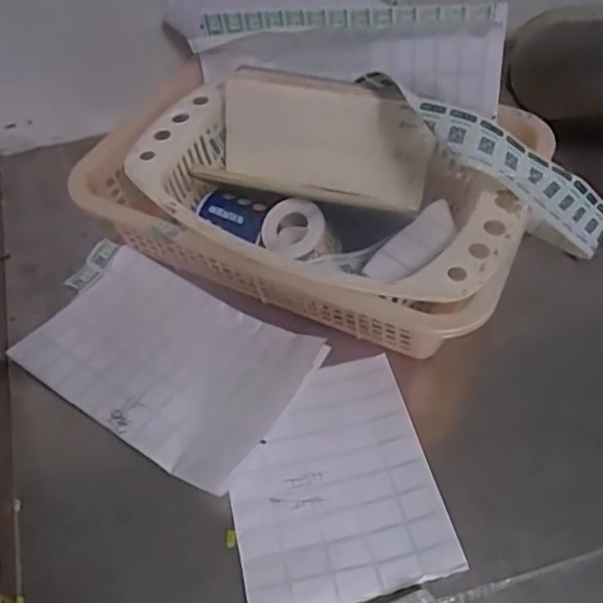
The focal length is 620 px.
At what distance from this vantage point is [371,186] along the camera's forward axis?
533 millimetres

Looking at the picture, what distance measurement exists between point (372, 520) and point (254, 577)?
0.085 meters

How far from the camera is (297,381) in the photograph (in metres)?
0.448

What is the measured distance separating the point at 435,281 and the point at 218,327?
182mm

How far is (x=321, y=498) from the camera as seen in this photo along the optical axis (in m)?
0.424

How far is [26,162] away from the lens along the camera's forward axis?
2.089 feet

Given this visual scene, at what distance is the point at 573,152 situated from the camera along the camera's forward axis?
57.4cm

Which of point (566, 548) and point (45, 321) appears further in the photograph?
point (45, 321)

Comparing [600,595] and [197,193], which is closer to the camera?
[600,595]

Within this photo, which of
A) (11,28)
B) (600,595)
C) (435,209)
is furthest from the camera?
(11,28)

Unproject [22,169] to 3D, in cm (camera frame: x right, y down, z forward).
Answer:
(-28.7, -13.6, 63.5)

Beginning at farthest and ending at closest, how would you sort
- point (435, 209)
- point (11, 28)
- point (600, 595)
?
1. point (11, 28)
2. point (435, 209)
3. point (600, 595)

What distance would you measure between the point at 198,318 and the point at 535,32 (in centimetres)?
50.5

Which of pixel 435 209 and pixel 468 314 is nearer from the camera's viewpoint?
pixel 468 314

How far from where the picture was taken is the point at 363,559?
1.300 feet

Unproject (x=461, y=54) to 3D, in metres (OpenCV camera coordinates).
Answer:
(0.130, -0.201, 0.502)

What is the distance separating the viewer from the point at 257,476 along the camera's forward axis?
0.433m

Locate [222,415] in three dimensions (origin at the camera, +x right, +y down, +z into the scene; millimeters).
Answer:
(-58, 83, 450)

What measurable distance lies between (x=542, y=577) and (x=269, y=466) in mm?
191

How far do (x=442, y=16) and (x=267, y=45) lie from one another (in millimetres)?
149

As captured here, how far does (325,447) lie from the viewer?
1.462ft

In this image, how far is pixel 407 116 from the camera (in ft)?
1.641

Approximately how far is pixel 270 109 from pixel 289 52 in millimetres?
69
